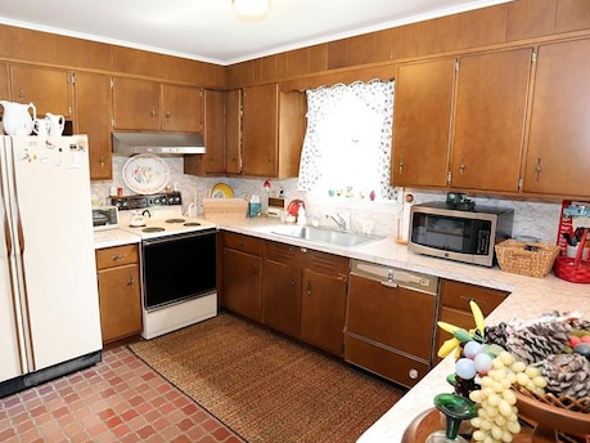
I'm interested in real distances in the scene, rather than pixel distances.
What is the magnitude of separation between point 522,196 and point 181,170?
2970 mm

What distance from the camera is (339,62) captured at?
315 cm

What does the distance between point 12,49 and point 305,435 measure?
3180mm

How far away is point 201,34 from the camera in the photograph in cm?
305

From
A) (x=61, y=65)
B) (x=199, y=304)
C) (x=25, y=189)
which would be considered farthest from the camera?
(x=199, y=304)

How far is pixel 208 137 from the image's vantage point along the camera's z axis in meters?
3.93

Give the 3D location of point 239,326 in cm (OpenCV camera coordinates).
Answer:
(-52, 96, 365)

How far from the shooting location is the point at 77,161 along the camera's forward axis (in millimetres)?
2600

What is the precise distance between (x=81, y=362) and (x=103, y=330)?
0.28 meters

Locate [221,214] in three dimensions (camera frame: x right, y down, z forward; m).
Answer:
(-0.76, -0.07, 4.04)

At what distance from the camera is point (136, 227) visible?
3.47 m

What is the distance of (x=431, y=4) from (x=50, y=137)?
8.30 ft

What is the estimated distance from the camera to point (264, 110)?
368 cm

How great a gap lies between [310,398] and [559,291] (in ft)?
5.07

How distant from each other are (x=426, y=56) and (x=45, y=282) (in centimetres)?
293

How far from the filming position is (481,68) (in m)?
2.55

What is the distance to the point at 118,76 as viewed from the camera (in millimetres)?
3218

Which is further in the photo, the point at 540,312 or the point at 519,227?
the point at 519,227

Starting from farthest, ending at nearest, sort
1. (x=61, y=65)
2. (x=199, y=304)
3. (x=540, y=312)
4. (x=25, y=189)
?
(x=199, y=304) > (x=61, y=65) > (x=25, y=189) > (x=540, y=312)

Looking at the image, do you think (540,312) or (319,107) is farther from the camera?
(319,107)

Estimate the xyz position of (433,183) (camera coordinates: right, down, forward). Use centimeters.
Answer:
(91, -25, 282)

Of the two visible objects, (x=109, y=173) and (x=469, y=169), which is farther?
(x=109, y=173)

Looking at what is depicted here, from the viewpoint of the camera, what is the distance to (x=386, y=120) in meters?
3.27
